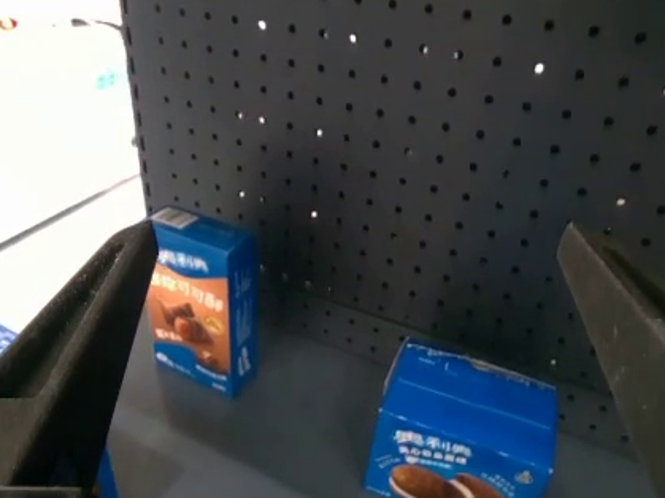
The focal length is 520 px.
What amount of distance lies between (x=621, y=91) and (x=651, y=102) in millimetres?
18

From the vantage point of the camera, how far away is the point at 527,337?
0.434 metres

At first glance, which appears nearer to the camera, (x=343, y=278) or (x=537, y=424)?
(x=537, y=424)

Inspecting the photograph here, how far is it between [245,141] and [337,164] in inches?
3.44

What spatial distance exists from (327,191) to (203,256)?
0.124 m

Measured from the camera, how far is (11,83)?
210.1cm

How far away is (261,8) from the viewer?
399 mm

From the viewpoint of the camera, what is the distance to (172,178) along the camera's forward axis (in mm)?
513

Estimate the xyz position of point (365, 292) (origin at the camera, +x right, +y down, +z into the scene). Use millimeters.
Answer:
(31, 40, 479)

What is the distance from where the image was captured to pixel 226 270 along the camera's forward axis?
1.226 ft

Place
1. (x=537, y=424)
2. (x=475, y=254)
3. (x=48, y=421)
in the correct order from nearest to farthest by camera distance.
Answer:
(x=48, y=421) < (x=537, y=424) < (x=475, y=254)

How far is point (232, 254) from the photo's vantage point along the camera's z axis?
373mm

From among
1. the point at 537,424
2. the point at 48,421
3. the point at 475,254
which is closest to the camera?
the point at 48,421

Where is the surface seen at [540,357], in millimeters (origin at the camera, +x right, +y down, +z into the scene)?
(174, 91, 437)

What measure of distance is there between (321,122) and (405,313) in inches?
7.23

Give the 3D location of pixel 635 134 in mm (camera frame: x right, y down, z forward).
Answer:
(191, -72, 335)

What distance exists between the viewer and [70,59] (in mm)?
2332

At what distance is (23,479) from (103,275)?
0.147 ft

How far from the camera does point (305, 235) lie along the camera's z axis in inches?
18.71

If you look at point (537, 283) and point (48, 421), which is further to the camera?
point (537, 283)

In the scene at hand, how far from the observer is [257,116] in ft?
1.443

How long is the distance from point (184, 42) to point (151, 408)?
0.313 m
